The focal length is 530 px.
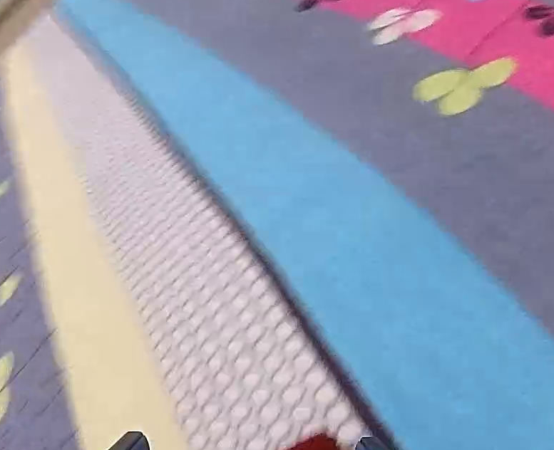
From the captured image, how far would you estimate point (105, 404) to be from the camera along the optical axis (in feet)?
1.228

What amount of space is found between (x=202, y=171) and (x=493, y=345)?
0.964 ft

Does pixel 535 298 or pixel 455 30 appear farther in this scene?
pixel 455 30

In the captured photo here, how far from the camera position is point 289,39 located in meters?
0.522

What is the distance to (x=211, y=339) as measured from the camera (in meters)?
0.355

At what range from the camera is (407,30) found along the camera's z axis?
444 millimetres

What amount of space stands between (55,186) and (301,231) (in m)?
0.380

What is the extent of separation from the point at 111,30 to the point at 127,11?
0.160 feet

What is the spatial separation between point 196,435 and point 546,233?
0.808 ft

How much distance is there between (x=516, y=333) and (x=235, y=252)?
8.20 inches

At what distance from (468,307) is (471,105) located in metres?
0.158

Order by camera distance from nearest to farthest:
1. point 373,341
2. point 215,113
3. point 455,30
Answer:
point 373,341
point 455,30
point 215,113

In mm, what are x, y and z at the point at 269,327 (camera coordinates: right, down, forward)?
(-4, 65, 336)

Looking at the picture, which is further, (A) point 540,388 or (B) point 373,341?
(B) point 373,341

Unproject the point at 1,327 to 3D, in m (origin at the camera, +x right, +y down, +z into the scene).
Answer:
(-0.298, 0.102, 0.516)

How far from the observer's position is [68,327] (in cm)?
45.1

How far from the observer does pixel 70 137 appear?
66.8 centimetres

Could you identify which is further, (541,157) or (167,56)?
(167,56)

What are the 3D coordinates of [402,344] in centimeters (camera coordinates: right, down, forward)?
(7.0, 6.4, 28.4)

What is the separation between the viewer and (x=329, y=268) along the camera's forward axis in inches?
13.35

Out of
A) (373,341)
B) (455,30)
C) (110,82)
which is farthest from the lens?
(110,82)

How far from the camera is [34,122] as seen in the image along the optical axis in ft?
2.553

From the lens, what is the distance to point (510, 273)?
27.5 cm
